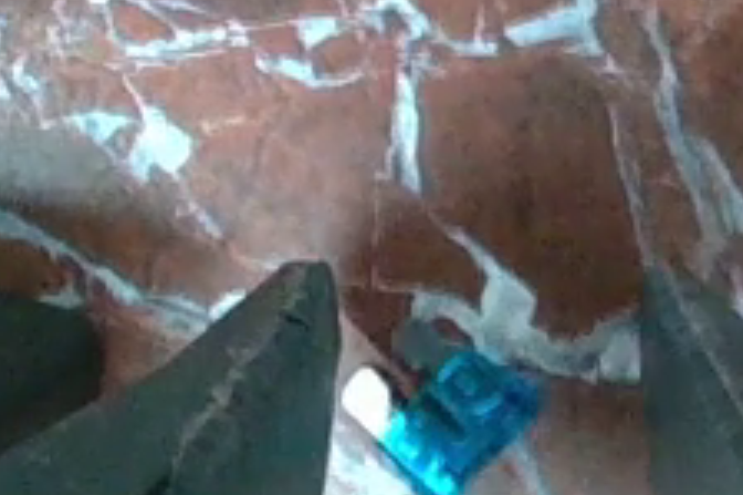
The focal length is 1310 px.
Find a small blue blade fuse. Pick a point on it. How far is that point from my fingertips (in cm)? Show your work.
Where the fingertips would meet: at (442, 288), depth ≈ 14.9 cm
Small blue blade fuse: at (466, 410), depth ≈ 15.5 cm
Ahead = object depth - fingertip depth = 15.5 - 14.9 = 0.6 cm
Right of the fingertips ≈ 0.2 cm
Down from the fingertips ≈ 1.5 cm
Distance = √(ahead² + right² + down²) = √(0.6² + 0.2² + 1.5²) = 1.6 cm
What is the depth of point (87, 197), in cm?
16.1
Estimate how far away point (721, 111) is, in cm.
14.9
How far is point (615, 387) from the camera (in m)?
0.154
